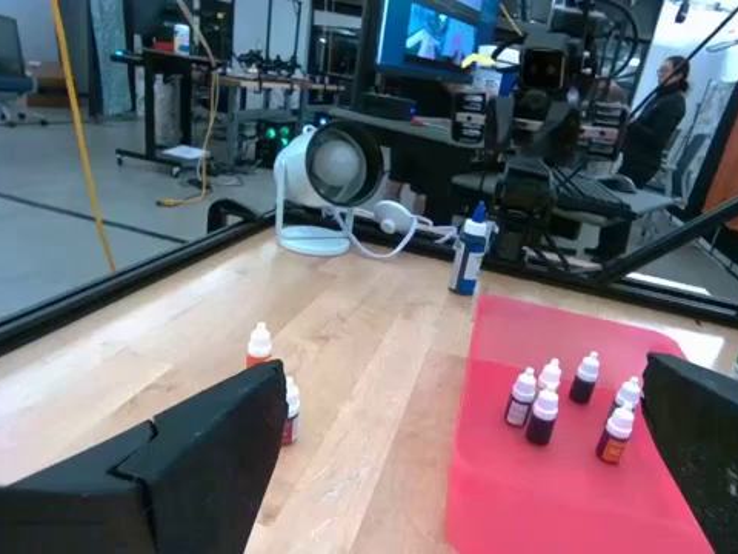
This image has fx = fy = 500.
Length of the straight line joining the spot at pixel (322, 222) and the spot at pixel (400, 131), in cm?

42.1

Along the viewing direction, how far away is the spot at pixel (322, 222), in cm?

74.7

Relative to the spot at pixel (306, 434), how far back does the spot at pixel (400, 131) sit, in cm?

72.1

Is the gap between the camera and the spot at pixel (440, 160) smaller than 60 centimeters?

no

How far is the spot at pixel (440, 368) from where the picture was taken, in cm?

45.2

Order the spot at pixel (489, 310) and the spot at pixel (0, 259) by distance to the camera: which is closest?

spot at pixel (489, 310)

